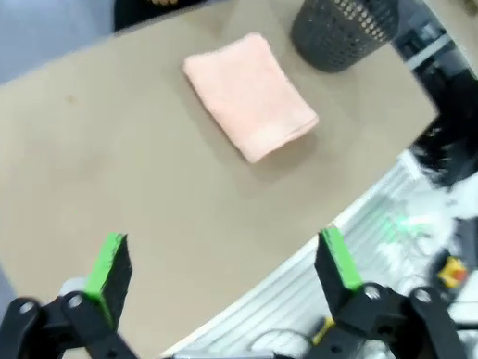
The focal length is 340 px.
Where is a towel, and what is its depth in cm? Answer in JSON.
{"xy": [249, 95], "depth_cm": 66.6}
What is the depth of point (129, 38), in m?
0.70
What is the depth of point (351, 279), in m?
0.10
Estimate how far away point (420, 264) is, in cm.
90.9
